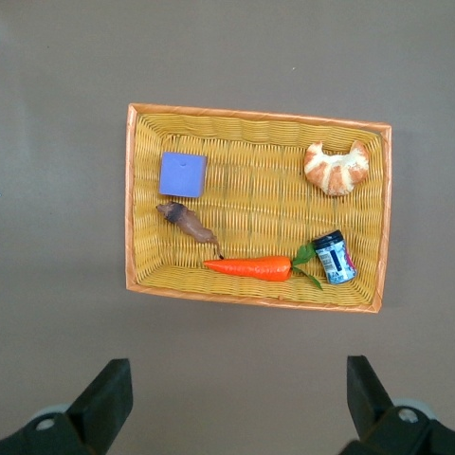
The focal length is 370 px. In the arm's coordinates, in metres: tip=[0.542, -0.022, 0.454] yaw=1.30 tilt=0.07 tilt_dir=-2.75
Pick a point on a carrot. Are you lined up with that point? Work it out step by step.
Carrot: at (269, 267)
Where the gripper would land: (267, 248)
Offset right in the picture ≈ 0.002 m
Offset up in the picture ≈ -0.027 m
Picture right, in the arm's axes = (cos(yaw), sin(yaw)) = (cos(1.30), sin(1.30)) = (0.267, 0.964)
Picture up, in the arm's axes = (-sin(yaw), cos(yaw)) = (-0.964, 0.267)
Move = offset right × picture right + offset up × picture up = 0.002 × (0.267, 0.964) + (-0.027) × (-0.964, 0.267) = (0.027, -0.005) m
Target = tip + move = (0.542, -0.022) + (0.027, -0.005) = (0.569, -0.027) m
Length of the move = √(0.027² + (-0.005)²) = 0.027 m
Lined up (within 0.02 m)? 0.027 ≥ 0.02, so no
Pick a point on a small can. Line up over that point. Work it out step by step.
Small can: at (331, 246)
Where the gripper would land: (267, 248)
Offset right in the picture ≈ 0.099 m
Offset up in the picture ≈ 0.007 m
Picture right, in the arm's axes = (cos(yaw), sin(yaw)) = (cos(1.30), sin(1.30)) = (0.267, 0.964)
Picture up, in the arm's axes = (-sin(yaw), cos(yaw)) = (-0.964, 0.267)
Move = offset right × picture right + offset up × picture up = 0.099 × (0.267, 0.964) + 0.007 × (-0.964, 0.267) = (0.020, 0.097) m
Target = tip + move = (0.542, -0.022) + (0.020, 0.097) = (0.562, 0.075) m
Length of the move = √(0.020² + 0.097²) = 0.099 m
Lined up before moving (within 0.02 m)? 0.099 ≥ 0.02, so no
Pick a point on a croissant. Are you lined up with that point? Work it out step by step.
Croissant: at (336, 174)
Where the gripper would land: (267, 248)
Offset right in the picture ≈ 0.107 m
Offset up in the picture ≈ 0.116 m
Picture right, in the arm's axes = (cos(yaw), sin(yaw)) = (cos(1.30), sin(1.30)) = (0.267, 0.964)
Picture up, in the arm's axes = (-sin(yaw), cos(yaw)) = (-0.964, 0.267)
Move = offset right × picture right + offset up × picture up = 0.107 × (0.267, 0.964) + 0.116 × (-0.964, 0.267) = (-0.083, 0.134) m
Target = tip + move = (0.542, -0.022) + (-0.083, 0.134) = (0.459, 0.112) m
Length of the move = √((-0.083)² + 0.134²) = 0.158 m
Lined up (within 0.02 m)? 0.158 ≥ 0.02, so no
